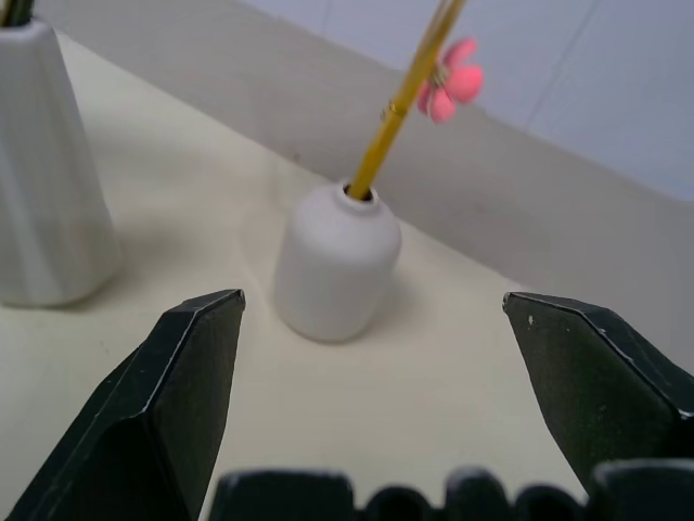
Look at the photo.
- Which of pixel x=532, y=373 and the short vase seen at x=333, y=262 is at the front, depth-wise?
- Pixel x=532, y=373.
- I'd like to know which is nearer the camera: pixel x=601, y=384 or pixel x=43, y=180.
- Pixel x=601, y=384.
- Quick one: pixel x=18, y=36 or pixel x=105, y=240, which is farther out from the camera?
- Pixel x=105, y=240.
